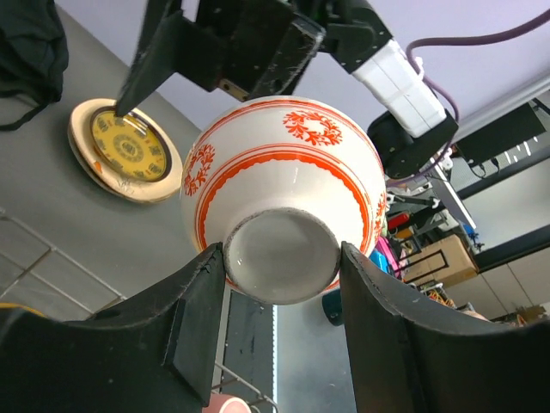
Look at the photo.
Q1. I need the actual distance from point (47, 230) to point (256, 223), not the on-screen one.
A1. That's roughly 40.9cm.

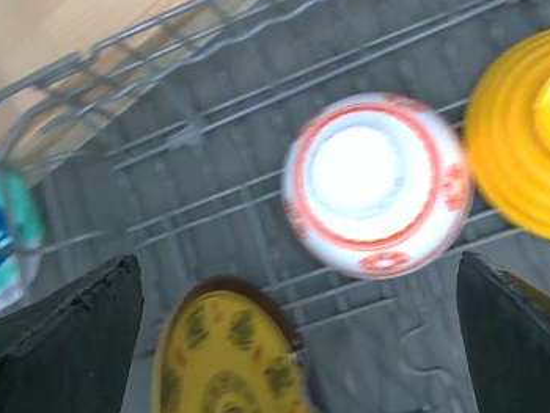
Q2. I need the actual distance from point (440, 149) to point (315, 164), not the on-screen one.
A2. That's roughly 7.0cm.

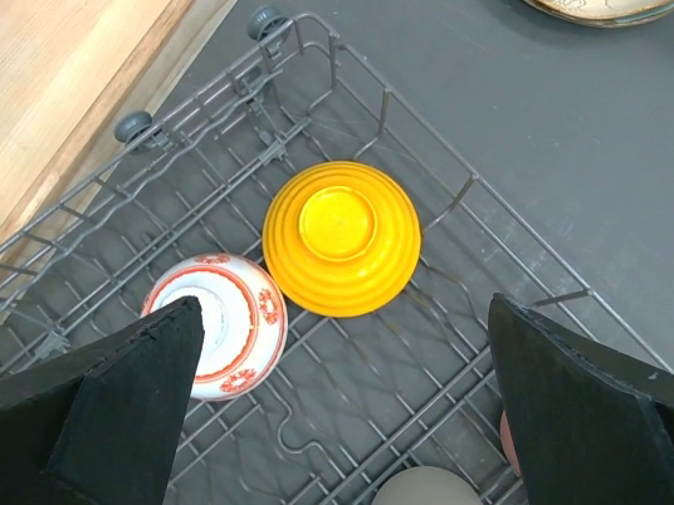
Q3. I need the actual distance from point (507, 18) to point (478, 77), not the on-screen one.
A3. That's roughly 6.5cm.

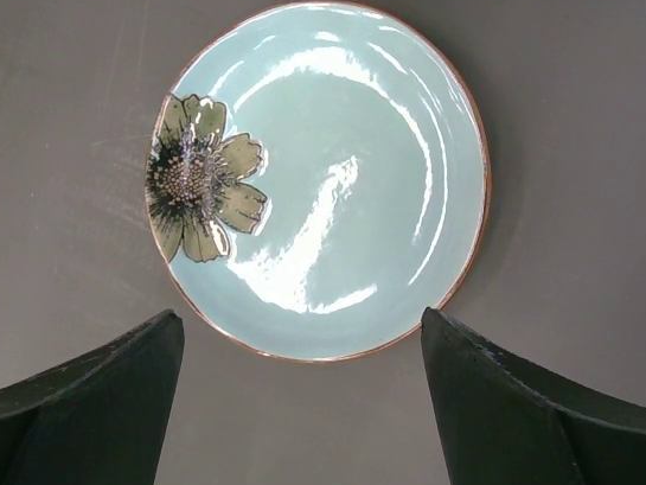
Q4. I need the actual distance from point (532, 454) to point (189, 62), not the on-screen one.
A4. That's roughly 28.4cm.

